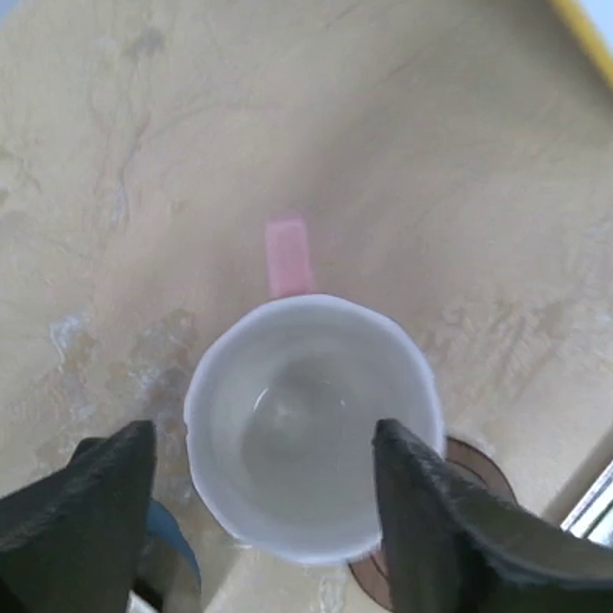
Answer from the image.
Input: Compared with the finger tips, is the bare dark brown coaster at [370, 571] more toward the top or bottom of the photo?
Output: bottom
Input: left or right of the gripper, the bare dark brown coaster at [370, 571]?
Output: right
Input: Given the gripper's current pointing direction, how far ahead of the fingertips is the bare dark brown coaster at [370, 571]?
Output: approx. 1.2 inches
